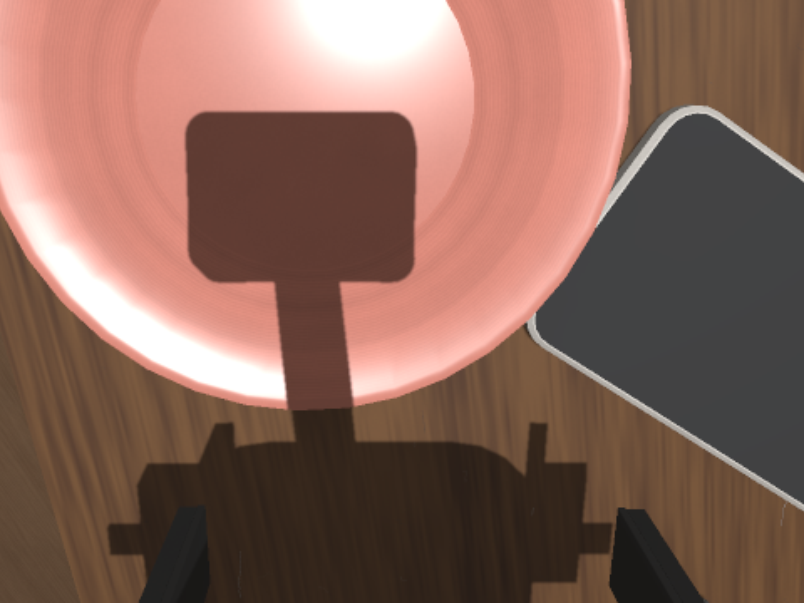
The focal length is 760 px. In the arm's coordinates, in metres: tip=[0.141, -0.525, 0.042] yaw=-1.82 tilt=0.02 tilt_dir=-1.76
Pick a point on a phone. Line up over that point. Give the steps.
Phone: at (742, 319)
Spot straight below the gripper: (389, 395)
Offset right in the image ≈ 0.099 m
Offset up in the image ≈ 0.026 m
Image right, in the arm's axes = (cos(yaw), sin(yaw)) = (cos(-1.82), sin(-1.82)) = (-0.247, -0.969)
Image up, in the arm's axes = (-sin(yaw), cos(yaw)) = (0.969, -0.247)
Move = offset right * image right + offset up * image up = 0.099 * (-0.247, -0.969) + 0.026 * (0.969, -0.247) = (0.001, -0.102) m
Goal = tip + move = (0.141, -0.525) + (0.001, -0.102) = (0.142, -0.627) m
Distance to move = sqrt(0.001^2 + (-0.102)^2) = 0.102 m
Lined up already (within 0.02 m)? 0.102 >= 0.02, so no
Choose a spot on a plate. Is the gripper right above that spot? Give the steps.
Plate: at (300, 176)
Spot straight below the gripper: (389, 395)
Offset right in the image ≈ -0.025 m
Offset up in the image ≈ 0.066 m
Image right, in the arm's axes = (cos(yaw), sin(yaw)) = (cos(-1.82), sin(-1.82)) = (-0.247, -0.969)
Image up, in the arm's axes = (-sin(yaw), cos(yaw)) = (0.969, -0.247)
Move = offset right * image right + offset up * image up = -0.025 * (-0.247, -0.969) + 0.066 * (0.969, -0.247) = (0.070, 0.008) m
Goal = tip + move = (0.141, -0.525) + (0.070, 0.008) = (0.211, -0.517) m
Distance to move = sqrt(0.070^2 + 0.008^2) = 0.070 m
Lined up (within 0.02 m)? 0.070 >= 0.02, so no
